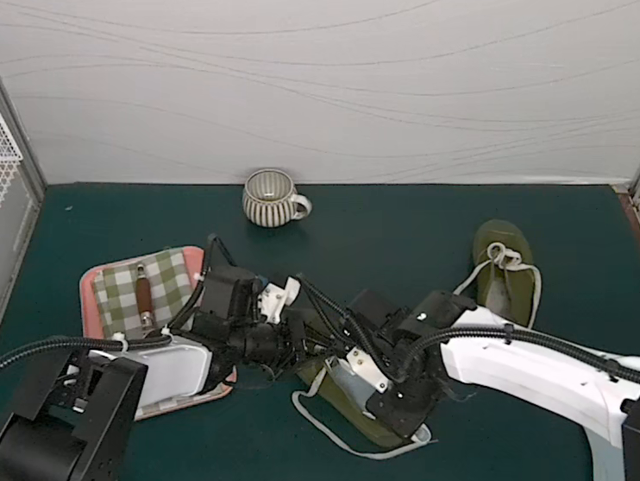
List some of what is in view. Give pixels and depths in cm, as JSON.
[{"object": "ribbed ceramic mug", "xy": [270, 198], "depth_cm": 113.4}, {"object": "brown handled spatula", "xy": [142, 288], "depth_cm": 106.2}]
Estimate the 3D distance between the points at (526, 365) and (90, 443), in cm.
36.9
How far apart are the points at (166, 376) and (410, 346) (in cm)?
24.3
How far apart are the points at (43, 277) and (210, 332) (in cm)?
46.7
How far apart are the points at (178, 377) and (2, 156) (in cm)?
37.0
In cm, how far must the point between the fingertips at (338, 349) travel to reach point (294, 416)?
12.5
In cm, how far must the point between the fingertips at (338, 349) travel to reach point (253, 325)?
14.1
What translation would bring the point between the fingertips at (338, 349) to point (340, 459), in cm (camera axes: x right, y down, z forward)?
0.2, 15.7, -0.7
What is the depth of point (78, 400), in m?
0.555
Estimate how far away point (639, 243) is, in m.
1.165
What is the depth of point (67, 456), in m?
0.491
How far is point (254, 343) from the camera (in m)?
0.826
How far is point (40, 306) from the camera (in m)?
1.055
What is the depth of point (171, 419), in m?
0.920
